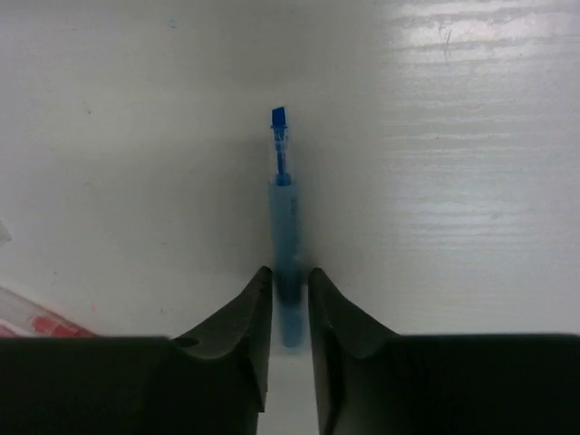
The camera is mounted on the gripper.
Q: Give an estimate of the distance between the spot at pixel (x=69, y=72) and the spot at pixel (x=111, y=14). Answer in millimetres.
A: 26 mm
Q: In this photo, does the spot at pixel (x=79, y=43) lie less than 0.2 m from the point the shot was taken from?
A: Yes
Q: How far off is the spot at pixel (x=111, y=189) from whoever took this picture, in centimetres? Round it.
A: 14 cm
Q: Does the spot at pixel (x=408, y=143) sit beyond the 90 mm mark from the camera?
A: Yes
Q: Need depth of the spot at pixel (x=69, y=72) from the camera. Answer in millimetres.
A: 123 mm
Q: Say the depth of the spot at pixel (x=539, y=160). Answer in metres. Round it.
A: 0.12 m
